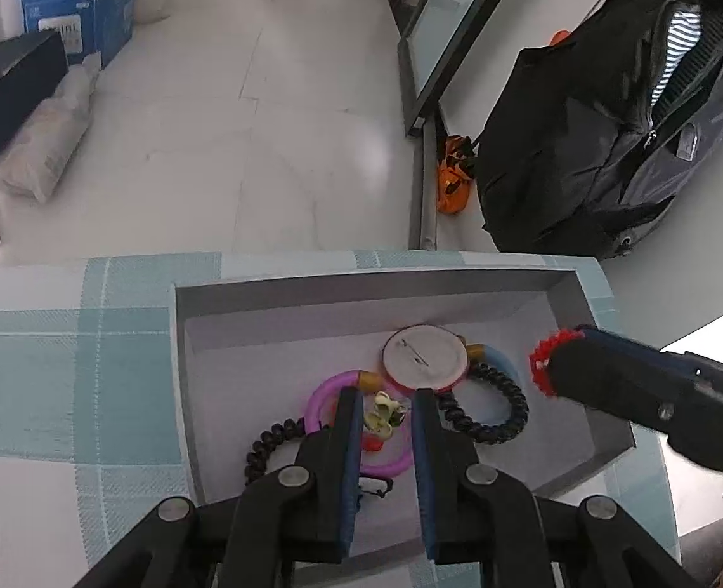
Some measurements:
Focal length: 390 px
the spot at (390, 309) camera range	16.8cm
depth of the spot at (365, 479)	13.9cm
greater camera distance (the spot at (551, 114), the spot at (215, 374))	The spot at (551, 114)
